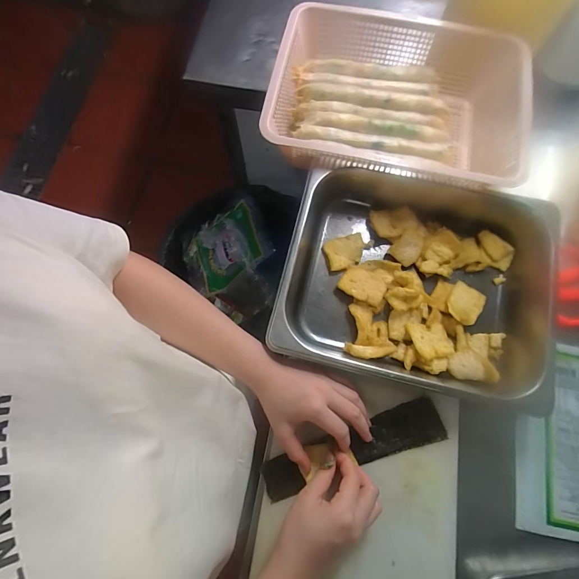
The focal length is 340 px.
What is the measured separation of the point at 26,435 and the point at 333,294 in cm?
36.2

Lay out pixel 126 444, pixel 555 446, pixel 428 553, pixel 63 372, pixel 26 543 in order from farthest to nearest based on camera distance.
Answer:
1. pixel 555 446
2. pixel 428 553
3. pixel 126 444
4. pixel 63 372
5. pixel 26 543

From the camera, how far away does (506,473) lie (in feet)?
1.313

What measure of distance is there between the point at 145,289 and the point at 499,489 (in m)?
0.458

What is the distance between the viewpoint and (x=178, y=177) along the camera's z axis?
160.4cm

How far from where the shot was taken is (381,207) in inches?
19.07

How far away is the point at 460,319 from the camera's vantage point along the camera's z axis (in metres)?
0.431

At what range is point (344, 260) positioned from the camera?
47.1 cm

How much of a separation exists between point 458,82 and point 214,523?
2.162ft

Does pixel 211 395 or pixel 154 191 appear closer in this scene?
pixel 211 395

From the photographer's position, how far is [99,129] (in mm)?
1531

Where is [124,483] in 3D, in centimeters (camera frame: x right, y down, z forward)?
(-9.2, 10.8, 18.9)

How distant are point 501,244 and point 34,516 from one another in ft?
1.742

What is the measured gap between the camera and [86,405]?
185mm

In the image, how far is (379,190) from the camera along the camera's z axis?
18.22 inches

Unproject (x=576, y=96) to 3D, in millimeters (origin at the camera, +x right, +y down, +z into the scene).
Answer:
(504, -338, 595)

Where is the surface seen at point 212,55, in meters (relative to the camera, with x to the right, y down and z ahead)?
(-0.137, -0.417, 0.603)

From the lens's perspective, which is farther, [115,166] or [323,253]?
[115,166]

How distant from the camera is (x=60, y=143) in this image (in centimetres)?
152.3

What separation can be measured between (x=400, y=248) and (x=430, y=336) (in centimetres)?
12.4

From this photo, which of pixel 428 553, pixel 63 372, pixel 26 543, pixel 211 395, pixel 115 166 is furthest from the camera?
pixel 115 166

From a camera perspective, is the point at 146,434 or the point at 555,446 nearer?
the point at 146,434
